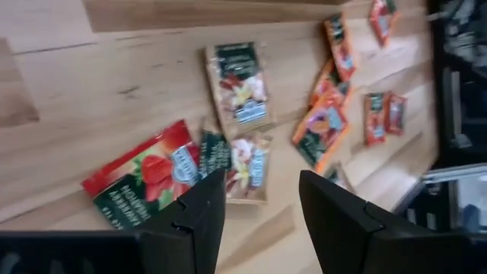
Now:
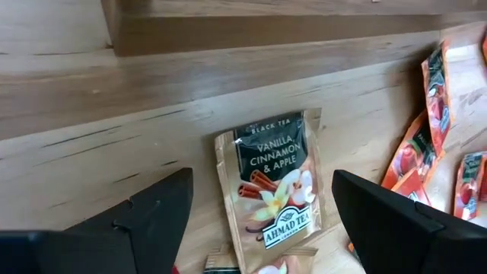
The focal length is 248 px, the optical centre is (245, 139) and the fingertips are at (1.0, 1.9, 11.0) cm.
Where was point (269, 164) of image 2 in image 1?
[236, 70]
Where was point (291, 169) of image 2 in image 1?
[249, 75]
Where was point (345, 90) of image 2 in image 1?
[280, 35]
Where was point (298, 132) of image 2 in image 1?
[252, 54]
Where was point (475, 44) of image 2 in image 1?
[365, 18]
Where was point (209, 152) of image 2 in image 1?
[201, 58]
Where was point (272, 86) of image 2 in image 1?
[235, 25]
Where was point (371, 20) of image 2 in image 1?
out of view
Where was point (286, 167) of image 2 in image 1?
[247, 74]
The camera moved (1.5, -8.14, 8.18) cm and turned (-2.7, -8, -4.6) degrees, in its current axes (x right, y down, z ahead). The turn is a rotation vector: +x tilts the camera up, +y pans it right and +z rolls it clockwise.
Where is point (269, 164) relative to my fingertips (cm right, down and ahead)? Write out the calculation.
In image 1: (236, 70)
Lens distortion: small
Without the rotation = (236, 70) rotated by (2.7, 8, 4.6) degrees = (277, 58)
Disparity in y = 58 - 164 = -106 px
Pixels from centre = 58 - 139 = -81 px
Depth = (focal length · move down - pixels from centre · move ahead) / disparity = (248 · (-8.14) - (-81) · 8.18) / (-106) = (-2018.72 - (-662.58)) / (-106) = -1356.14 / (-106) = 12.8 cm
Right of the camera = (x - centre x) · depth / focal length = (269 - 245) · 12.8 / 248 = 1.2 cm
Down from the camera = (y - centre y) · depth / focal length = (164 - 139) · 12.8 / 248 = 1.3 cm
Offset = (right, down, depth) - fingertips = (1.2, 1.3, 12.8) - (1.0, 1.9, 11.0) = (0.2, -0.6, 1.8) cm
Would closing now pinch that exact spot? no
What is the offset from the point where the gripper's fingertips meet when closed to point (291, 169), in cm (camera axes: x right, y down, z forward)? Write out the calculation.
In image 1: (249, 75)
Lens distortion: small
Without the rotation = (249, 75) rotated by (2.7, 8, 4.6) degrees = (290, 63)
Disparity in y = 63 - 169 = -106 px
Pixels from centre = 63 - 139 = -76 px
Depth = (focal length · move down - pixels from centre · move ahead) / disparity = (248 · (-8.14) - (-76) · 8.18) / (-106) = (-2018.72 - (-621.68)) / (-106) = -1397.04 / (-106) = 13.2 cm
Right of the camera = (x - centre x) · depth / focal length = (291 - 245) · 13.2 / 248 = 2.4 cm
Down from the camera = (y - centre y) · depth / focal length = (169 - 139) · 13.2 / 248 = 1.6 cm
Offset = (right, down, depth) - fingertips = (2.4, 1.6, 13.2) - (1.0, 1.9, 11.0) = (1.4, -0.3, 2.2) cm
Would closing now pinch that exact spot? no
